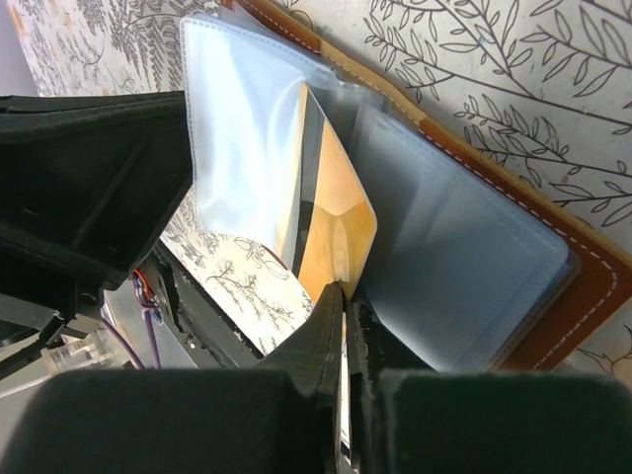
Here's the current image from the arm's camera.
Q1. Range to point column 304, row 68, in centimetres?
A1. 12.2 centimetres

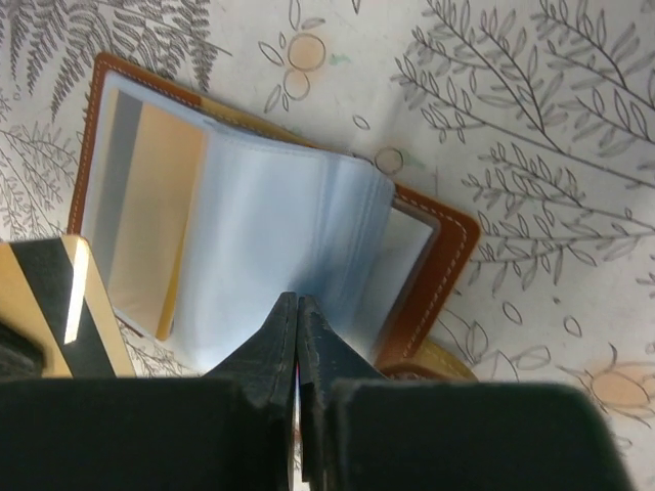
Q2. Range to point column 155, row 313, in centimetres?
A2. 17.3 centimetres

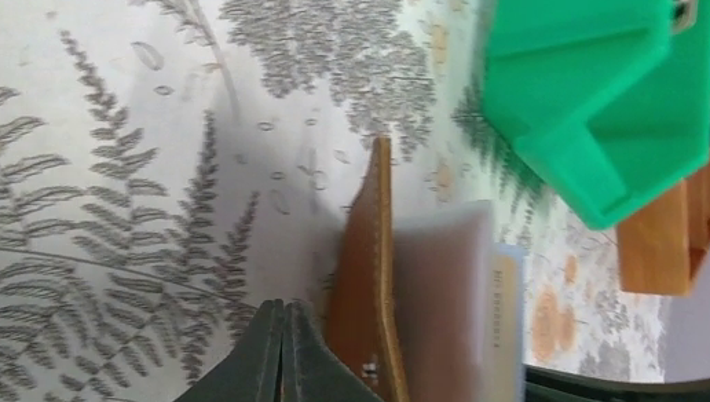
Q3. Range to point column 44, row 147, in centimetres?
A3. 12.4 centimetres

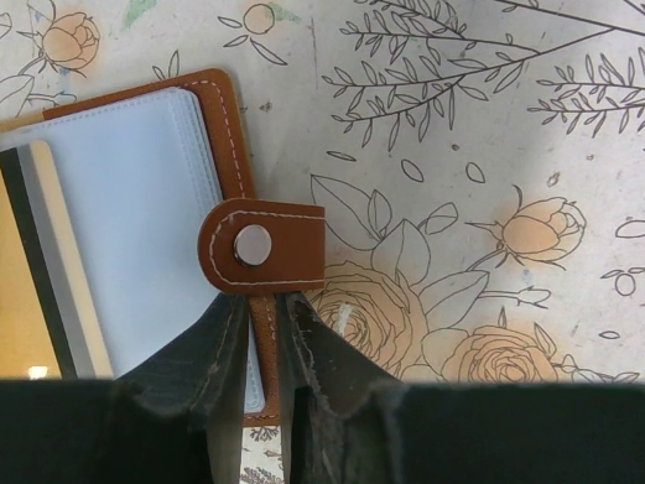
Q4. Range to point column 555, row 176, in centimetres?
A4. 13.8 centimetres

